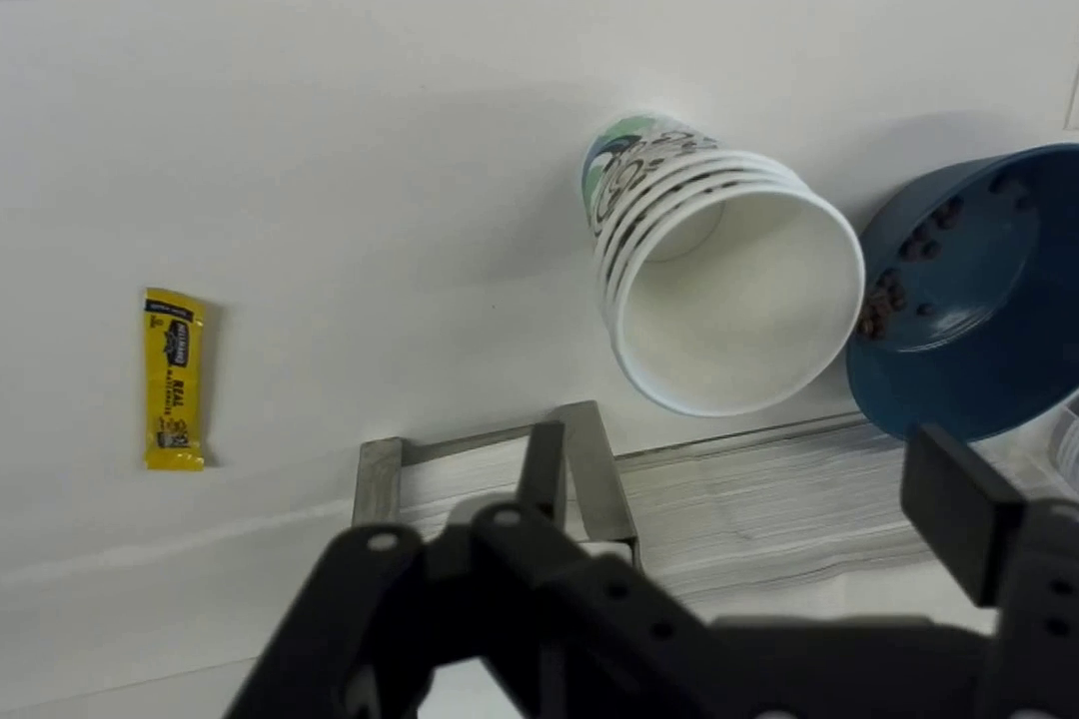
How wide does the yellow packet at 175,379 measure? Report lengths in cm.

I'd put it at 2.5 cm.

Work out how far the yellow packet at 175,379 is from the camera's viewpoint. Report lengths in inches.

Around 14.8 in.

